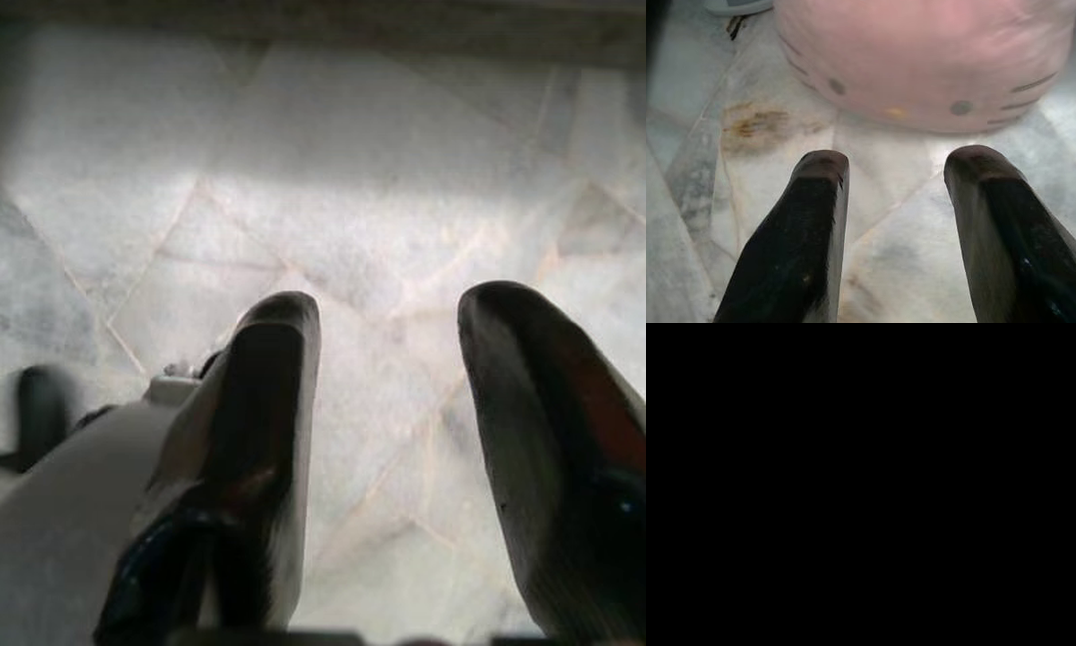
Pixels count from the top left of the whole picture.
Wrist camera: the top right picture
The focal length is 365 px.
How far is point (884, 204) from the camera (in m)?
0.662
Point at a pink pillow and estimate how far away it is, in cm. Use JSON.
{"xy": [943, 21], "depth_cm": 40.9}
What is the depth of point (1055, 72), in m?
0.503
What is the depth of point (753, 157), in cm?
75.1
